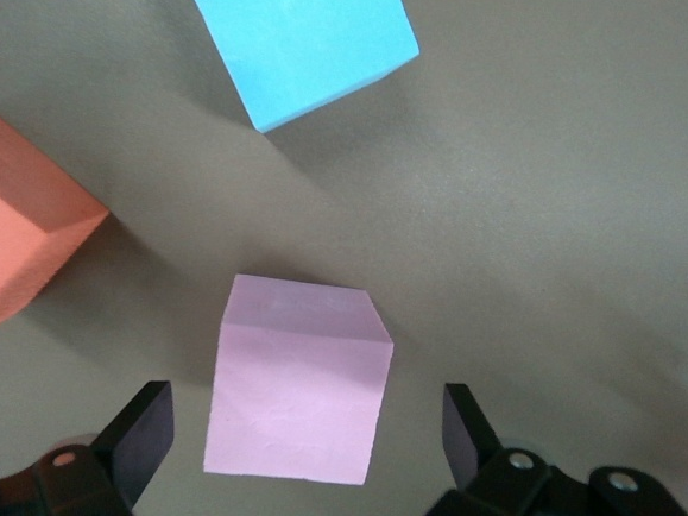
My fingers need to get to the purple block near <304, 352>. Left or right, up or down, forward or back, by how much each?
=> left by 1 mm, up by 21 mm, forward by 0 mm
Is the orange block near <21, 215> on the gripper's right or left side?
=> left
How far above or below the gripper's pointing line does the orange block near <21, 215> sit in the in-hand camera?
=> up by 70 mm
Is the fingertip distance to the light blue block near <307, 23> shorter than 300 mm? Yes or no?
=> yes
